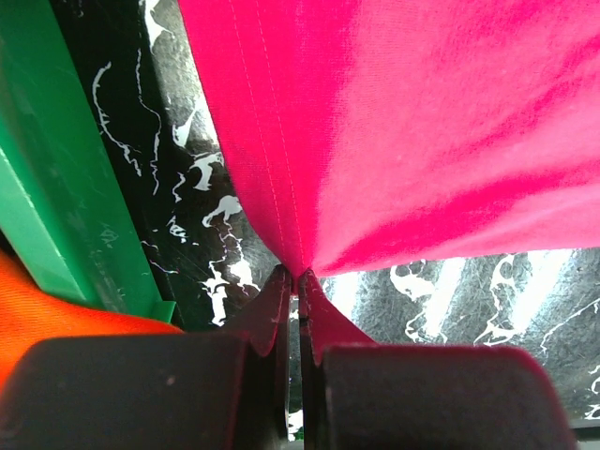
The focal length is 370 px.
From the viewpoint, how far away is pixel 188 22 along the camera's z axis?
4.23 inches

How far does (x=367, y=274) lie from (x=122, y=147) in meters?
0.121

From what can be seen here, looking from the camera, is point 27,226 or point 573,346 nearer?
point 27,226

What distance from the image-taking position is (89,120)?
0.380 feet

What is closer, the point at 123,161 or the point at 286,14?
the point at 286,14

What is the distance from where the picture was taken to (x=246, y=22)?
0.355 ft

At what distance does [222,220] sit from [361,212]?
0.190 ft

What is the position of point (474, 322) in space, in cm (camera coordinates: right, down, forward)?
(10.1, 5.5, 21.2)

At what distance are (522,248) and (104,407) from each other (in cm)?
18.4

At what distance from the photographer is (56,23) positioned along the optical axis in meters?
0.103

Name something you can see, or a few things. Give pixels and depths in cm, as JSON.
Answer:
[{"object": "cloth", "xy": [394, 113], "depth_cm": 12.7}]

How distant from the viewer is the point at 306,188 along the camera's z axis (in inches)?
5.42

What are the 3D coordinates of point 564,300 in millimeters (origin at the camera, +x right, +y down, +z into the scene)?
(150, 41, 205)

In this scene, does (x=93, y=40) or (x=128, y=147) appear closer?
(x=93, y=40)

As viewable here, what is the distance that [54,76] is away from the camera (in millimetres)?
97

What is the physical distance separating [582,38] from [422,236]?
8.5 centimetres

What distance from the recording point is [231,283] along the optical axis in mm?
178

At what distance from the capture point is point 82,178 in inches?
4.06
